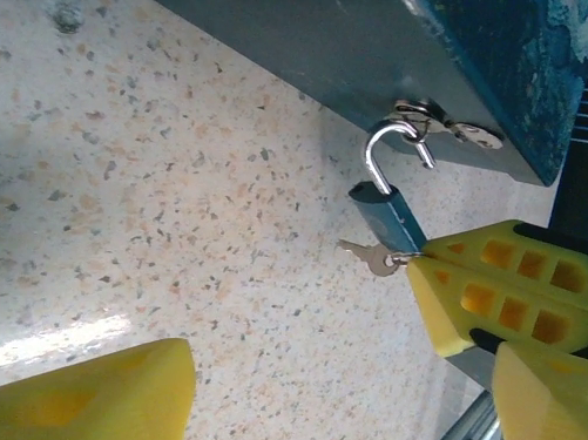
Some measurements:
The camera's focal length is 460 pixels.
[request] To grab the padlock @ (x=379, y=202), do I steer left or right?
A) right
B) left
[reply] A) right
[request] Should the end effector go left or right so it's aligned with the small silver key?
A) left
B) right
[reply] B) right
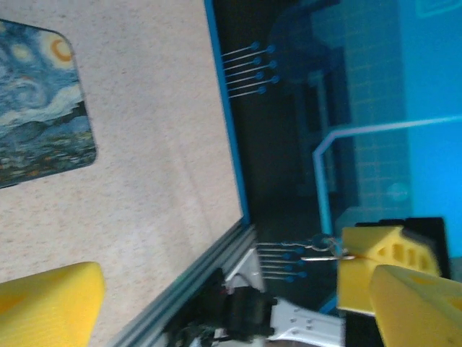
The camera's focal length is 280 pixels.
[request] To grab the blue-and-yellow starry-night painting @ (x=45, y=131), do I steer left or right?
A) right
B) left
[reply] B) left
